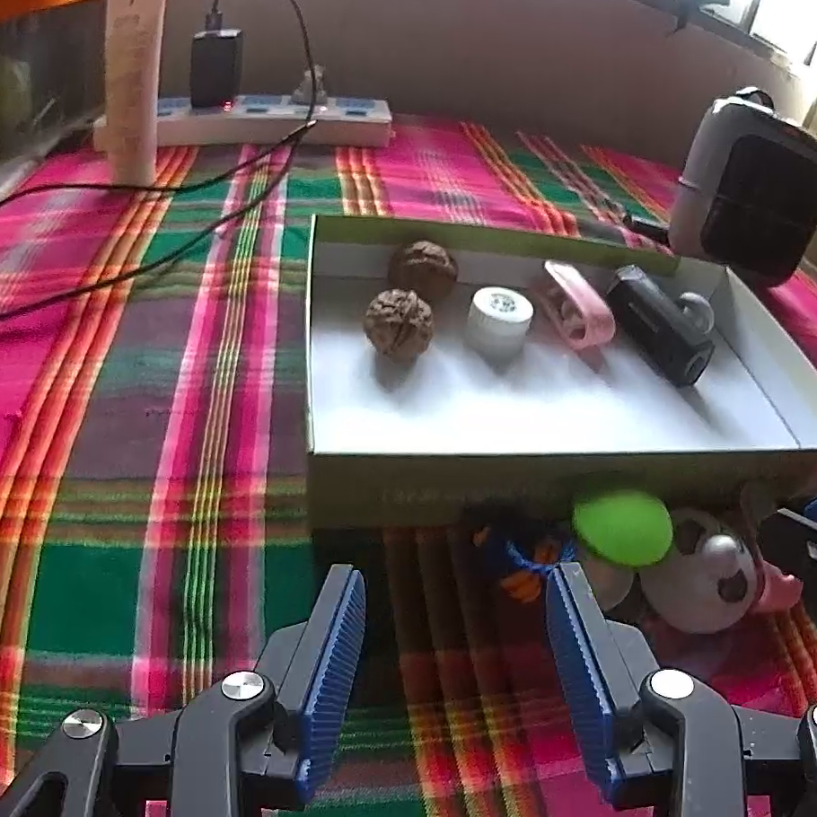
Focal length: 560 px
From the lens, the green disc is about 154 millimetres away.
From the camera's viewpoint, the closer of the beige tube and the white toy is the white toy.
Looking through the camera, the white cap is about 230 millimetres away.
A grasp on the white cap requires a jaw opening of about 27 millimetres.
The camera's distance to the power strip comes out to 373 millimetres.
